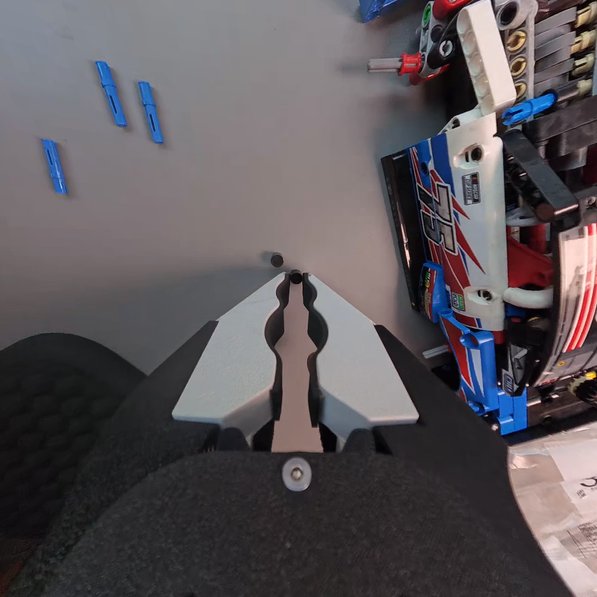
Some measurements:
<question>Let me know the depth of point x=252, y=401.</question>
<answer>It's 67 mm away.</answer>
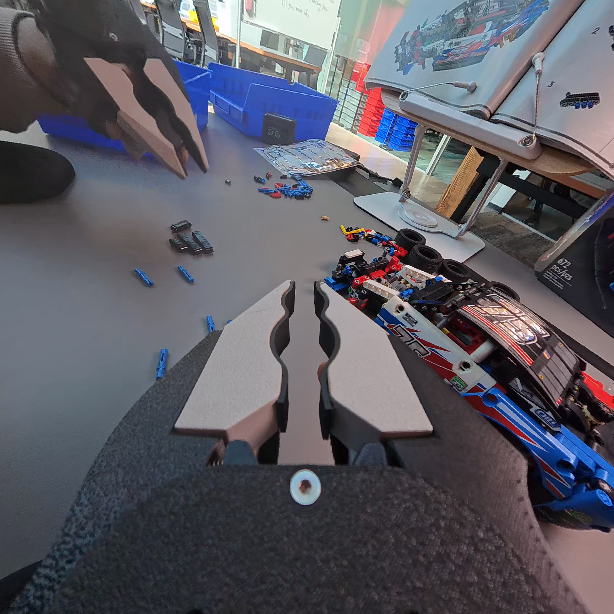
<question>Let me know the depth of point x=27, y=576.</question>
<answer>It's 101 mm away.</answer>
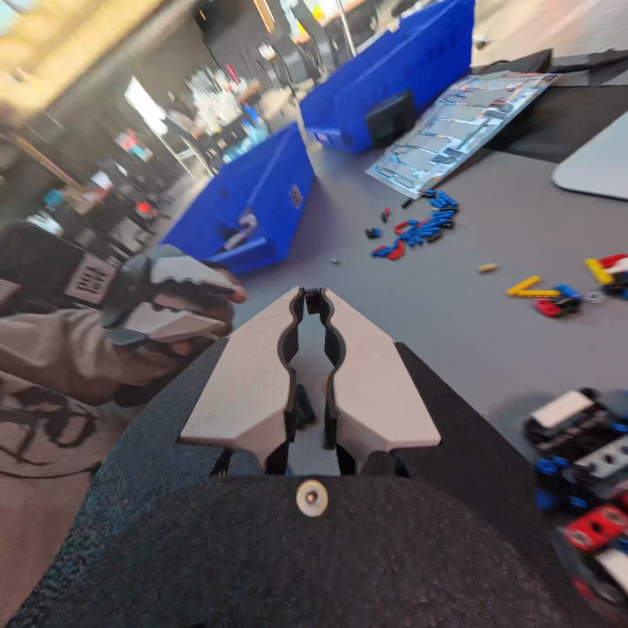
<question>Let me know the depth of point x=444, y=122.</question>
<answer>It's 377 mm away.</answer>
